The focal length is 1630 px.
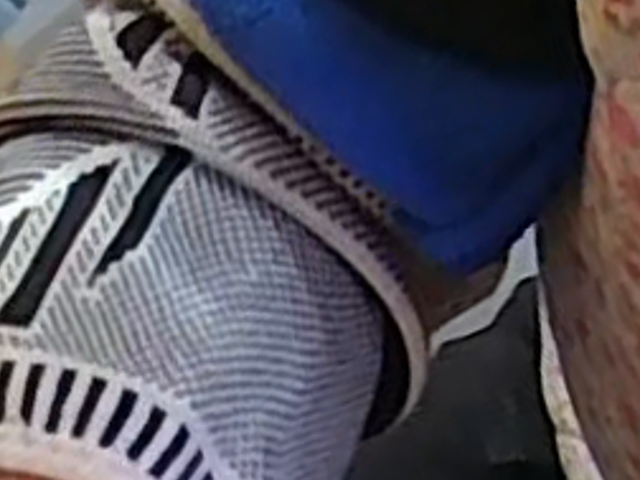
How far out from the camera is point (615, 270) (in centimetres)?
31.2

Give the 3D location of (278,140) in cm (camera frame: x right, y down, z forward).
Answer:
(-0.9, -2.1, 33.8)

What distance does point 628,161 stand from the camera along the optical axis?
27.3 centimetres

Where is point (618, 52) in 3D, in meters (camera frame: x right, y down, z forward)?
(0.047, -0.030, 0.257)

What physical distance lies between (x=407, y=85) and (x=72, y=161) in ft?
0.231

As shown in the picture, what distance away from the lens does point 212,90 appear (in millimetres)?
339

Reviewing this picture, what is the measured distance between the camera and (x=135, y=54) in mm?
347

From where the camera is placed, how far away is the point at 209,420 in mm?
291

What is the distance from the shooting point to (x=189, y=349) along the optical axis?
301 mm

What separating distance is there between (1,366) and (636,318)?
121mm

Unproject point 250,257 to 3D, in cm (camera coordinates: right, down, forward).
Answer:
(-1.4, 0.4, 32.4)

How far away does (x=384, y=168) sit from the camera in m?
0.327

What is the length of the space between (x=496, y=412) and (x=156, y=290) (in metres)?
0.207

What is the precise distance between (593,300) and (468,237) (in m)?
0.029

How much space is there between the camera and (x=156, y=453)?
279mm

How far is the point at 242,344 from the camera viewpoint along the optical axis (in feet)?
1.016
